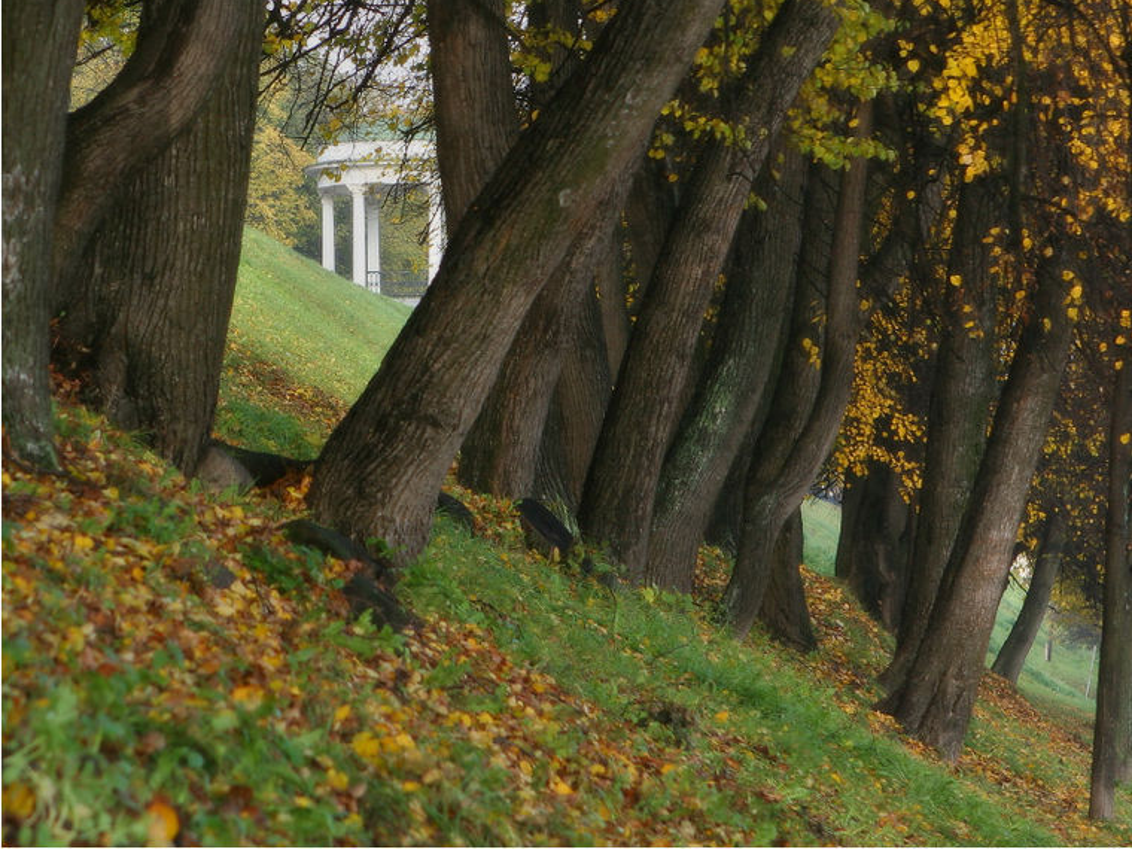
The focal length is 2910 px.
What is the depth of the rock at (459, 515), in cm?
2167.2
